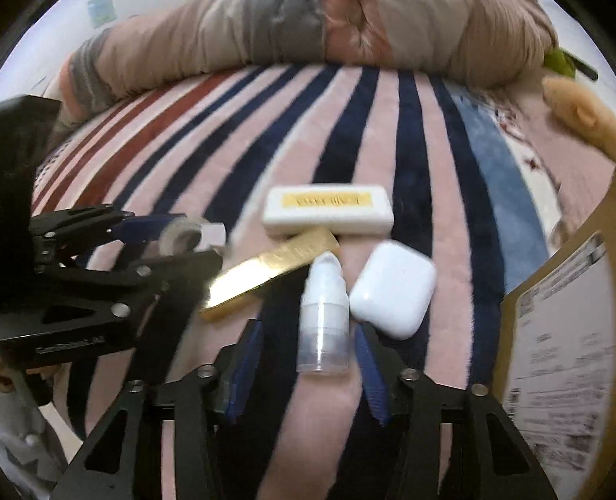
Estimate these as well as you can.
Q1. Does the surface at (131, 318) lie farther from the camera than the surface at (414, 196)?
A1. no

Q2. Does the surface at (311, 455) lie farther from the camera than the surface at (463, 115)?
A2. no

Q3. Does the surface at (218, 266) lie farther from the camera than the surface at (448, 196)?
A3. no

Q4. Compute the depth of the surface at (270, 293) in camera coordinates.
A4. 13.9 cm

